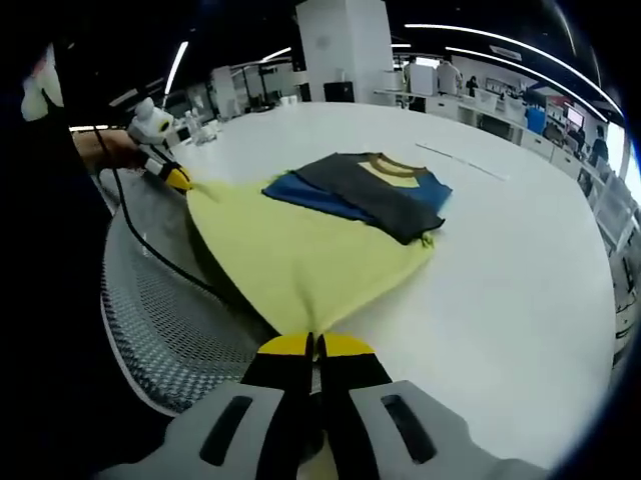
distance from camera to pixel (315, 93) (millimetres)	2882
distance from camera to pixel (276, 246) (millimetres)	246
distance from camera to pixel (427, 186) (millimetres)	341
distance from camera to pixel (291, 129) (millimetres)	809
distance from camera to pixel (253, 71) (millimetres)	4506
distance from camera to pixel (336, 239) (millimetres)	256
